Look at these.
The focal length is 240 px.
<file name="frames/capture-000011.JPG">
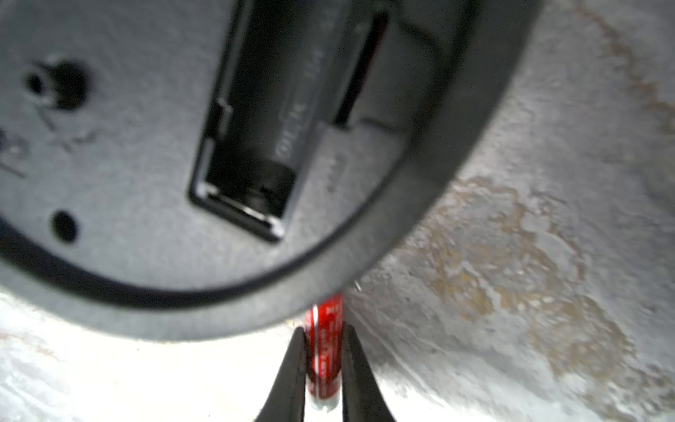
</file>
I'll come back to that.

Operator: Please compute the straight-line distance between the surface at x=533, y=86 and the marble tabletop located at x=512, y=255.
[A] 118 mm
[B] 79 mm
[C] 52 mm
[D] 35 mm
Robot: C
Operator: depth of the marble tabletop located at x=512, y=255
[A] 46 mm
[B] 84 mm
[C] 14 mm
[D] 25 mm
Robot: B
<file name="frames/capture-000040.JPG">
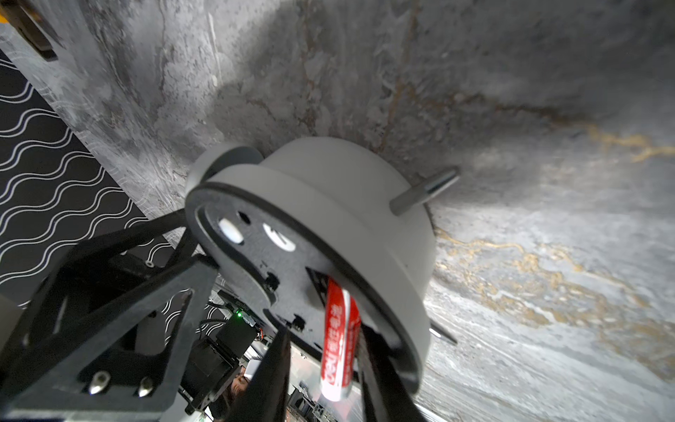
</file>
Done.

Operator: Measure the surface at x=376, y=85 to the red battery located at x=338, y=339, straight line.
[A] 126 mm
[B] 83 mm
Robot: B
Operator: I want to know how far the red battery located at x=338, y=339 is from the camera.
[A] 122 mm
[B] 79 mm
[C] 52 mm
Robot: B
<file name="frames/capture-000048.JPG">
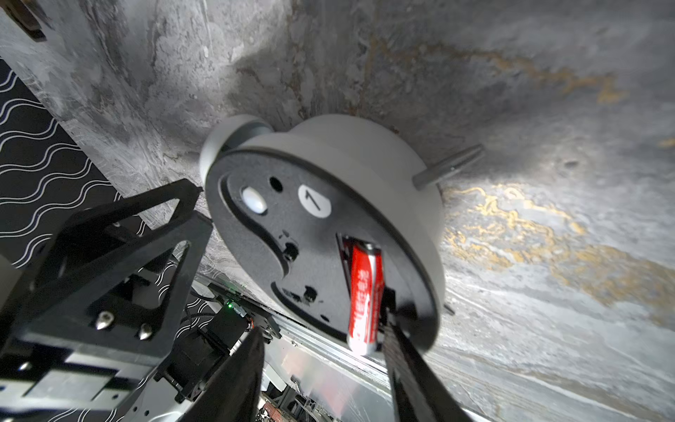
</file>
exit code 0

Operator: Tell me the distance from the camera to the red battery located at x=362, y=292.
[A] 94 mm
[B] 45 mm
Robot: A
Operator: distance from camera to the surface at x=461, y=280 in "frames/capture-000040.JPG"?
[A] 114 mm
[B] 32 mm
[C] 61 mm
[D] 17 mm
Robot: A
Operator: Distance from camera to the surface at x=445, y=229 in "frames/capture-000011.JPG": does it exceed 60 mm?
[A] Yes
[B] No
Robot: A
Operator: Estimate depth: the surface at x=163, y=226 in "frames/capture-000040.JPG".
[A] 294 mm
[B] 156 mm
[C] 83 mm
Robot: B
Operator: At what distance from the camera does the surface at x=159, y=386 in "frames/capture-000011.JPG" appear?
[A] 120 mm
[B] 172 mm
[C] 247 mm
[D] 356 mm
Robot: A
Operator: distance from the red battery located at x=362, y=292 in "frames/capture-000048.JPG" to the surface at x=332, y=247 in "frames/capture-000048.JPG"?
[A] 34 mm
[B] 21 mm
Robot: B
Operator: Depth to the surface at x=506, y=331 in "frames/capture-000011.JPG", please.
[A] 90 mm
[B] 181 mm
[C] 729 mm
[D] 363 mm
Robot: A
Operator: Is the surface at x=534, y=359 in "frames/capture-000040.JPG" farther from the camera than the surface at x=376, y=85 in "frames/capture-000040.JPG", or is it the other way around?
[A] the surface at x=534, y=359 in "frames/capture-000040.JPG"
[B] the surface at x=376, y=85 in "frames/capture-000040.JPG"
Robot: A
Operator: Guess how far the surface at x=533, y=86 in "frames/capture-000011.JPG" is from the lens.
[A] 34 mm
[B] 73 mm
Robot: B
